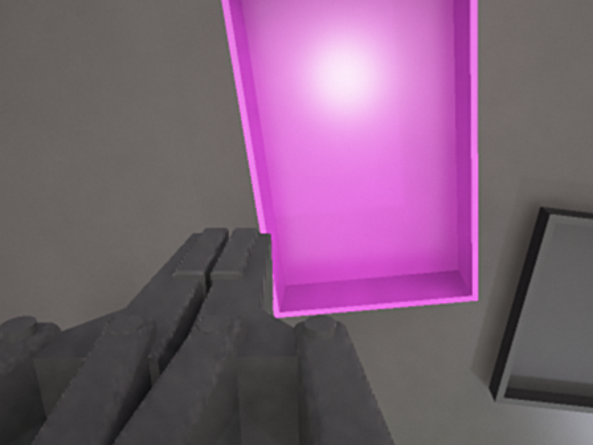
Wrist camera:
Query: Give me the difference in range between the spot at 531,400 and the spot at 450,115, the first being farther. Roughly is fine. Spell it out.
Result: Two inches
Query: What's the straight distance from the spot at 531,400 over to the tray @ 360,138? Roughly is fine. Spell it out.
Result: Nine inches
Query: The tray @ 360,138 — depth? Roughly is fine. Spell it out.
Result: Eleven inches
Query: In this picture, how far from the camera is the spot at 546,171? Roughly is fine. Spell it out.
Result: Eleven inches
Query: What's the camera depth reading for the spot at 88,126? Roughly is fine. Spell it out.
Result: Twelve inches
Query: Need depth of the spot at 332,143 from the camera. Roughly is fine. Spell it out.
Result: Eleven inches
